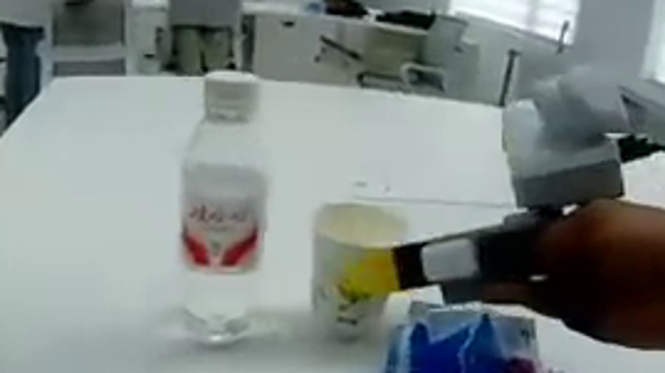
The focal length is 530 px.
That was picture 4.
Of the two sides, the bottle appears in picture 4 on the left.
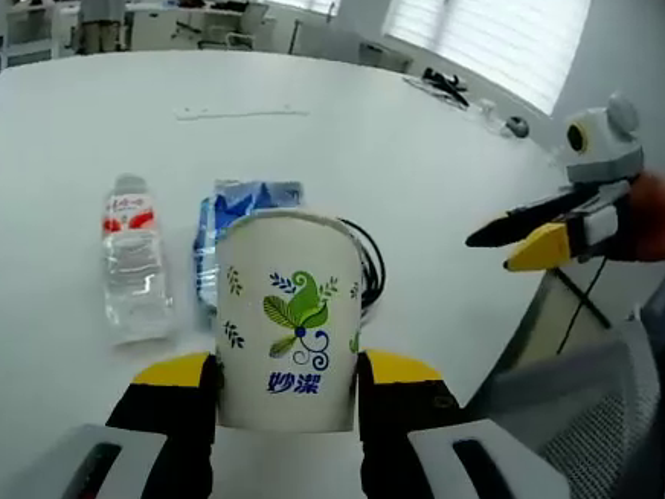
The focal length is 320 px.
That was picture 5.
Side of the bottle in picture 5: left.
